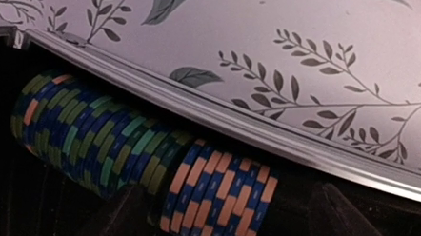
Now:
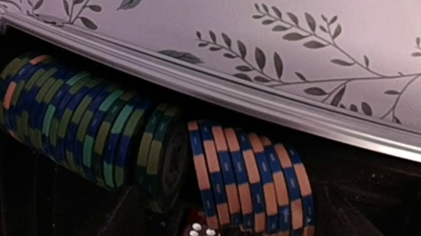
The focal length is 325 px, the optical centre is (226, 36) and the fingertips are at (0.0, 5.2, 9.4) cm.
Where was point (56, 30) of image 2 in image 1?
[78, 51]
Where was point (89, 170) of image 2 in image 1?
[104, 189]
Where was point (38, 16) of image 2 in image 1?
[61, 34]
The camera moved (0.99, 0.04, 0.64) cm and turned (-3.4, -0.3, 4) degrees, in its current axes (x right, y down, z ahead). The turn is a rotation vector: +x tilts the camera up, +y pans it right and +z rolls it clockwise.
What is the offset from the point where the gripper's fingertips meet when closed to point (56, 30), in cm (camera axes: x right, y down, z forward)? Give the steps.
In image 1: (78, 51)
Lens distortion: too large to triangulate
Depth by eye: about 11.0 cm
Right of the camera: about -6.3 cm
Down from the camera: about -0.2 cm
Offset = (right, down, depth) - fingertips = (-6.3, -0.2, 11.0) - (0.0, 5.2, 9.4) = (-6.3, -5.4, 1.6) cm
Between the fingers? no
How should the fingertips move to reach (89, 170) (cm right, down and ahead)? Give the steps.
In image 1: (104, 189)
Lens distortion: too large to triangulate
Depth by eye: about 9.5 cm
Right of the camera: about -4.6 cm
Down from the camera: about 4.5 cm
Offset = (right, down, depth) - fingertips = (-4.6, 4.5, 9.5) - (0.0, 5.2, 9.4) = (-4.6, -0.7, 0.1) cm
Between the fingers? maybe
